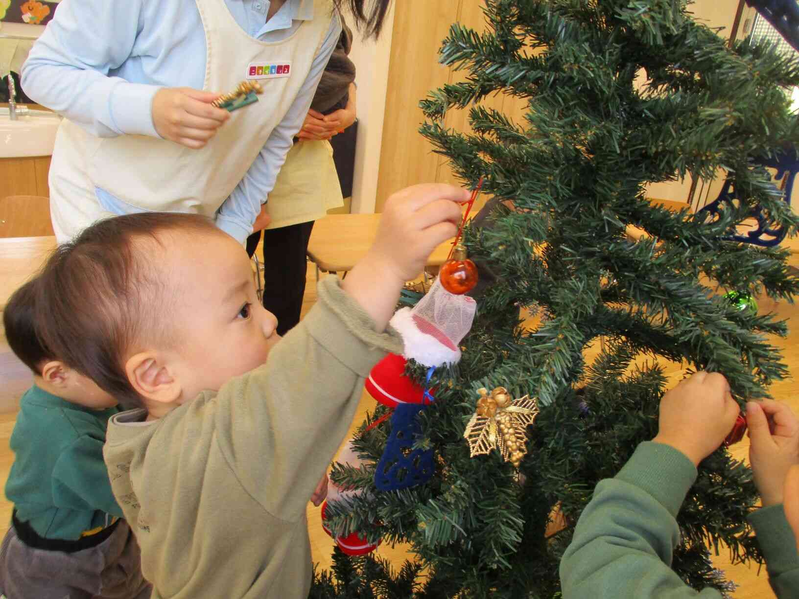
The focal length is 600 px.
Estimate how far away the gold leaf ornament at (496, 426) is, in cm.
54.7
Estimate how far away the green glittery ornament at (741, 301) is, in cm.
63.9
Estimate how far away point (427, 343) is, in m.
0.643
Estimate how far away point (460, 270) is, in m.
0.575
